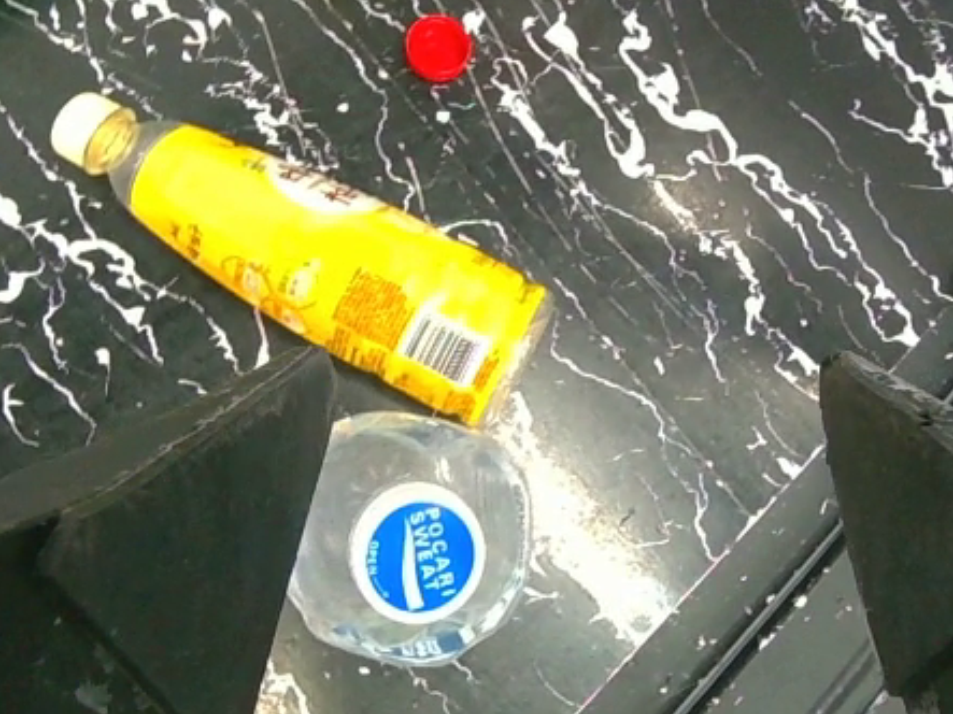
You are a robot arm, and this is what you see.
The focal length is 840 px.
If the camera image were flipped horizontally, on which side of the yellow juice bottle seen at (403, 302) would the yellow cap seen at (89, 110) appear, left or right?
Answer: Right
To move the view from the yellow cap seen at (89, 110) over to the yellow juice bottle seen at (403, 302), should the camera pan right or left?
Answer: Right
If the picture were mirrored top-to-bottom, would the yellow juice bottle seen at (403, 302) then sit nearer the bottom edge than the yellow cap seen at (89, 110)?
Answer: No
